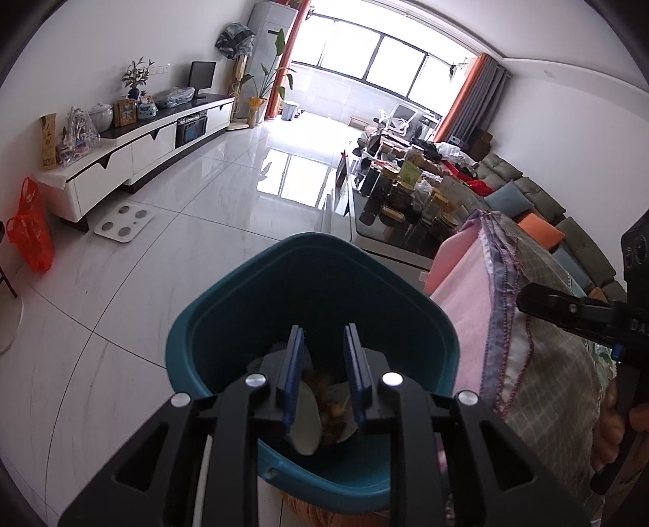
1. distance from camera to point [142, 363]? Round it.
24 inches
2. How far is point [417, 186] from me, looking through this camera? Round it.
42 inches
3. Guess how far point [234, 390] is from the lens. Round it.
3 inches
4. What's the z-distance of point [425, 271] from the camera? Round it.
32 inches
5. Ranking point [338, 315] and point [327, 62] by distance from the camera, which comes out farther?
Point [327, 62]
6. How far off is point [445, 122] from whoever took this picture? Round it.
113 inches
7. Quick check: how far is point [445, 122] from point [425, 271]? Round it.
129 inches
